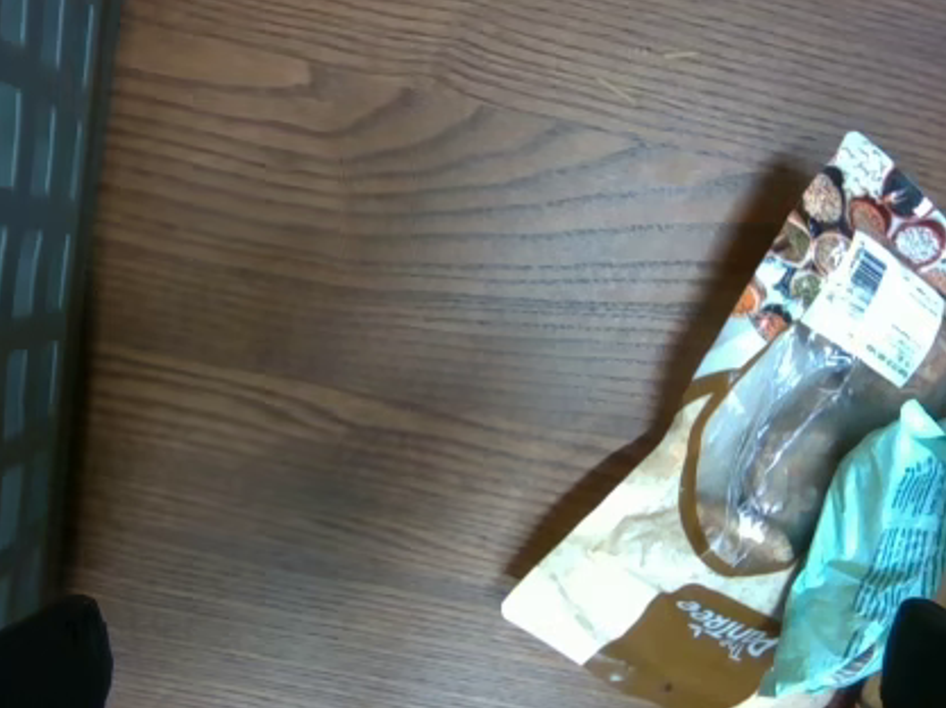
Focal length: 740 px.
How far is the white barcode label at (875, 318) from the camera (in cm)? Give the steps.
True span ≈ 3.8 cm
Opposite edges: (852, 353), (907, 270)
Span in the image = √((907 - 852)² + (353 - 270)²) = 100 px
Distance = focal length × true span / span in the image = 740 × 3.8 / 100 = 28.1 cm
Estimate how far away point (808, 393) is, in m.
0.292
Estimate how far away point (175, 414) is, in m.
0.299
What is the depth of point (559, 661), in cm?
32.1
